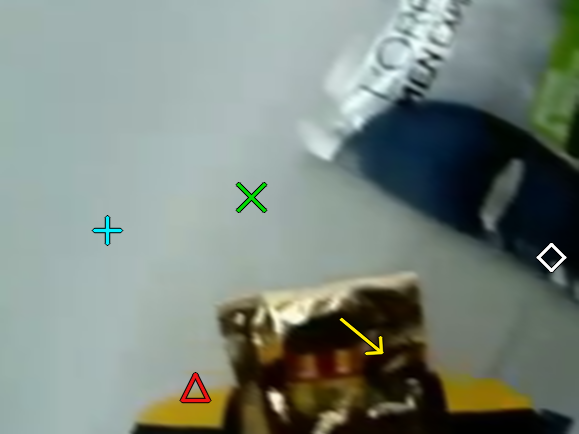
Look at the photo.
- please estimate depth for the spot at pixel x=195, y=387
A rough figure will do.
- 13 cm
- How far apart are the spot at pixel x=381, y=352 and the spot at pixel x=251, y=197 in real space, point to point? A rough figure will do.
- 6 cm
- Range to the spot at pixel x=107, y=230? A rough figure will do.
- 13 cm
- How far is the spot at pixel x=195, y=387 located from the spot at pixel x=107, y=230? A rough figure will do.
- 6 cm
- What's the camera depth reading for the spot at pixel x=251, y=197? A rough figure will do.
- 13 cm
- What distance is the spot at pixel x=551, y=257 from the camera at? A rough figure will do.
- 11 cm
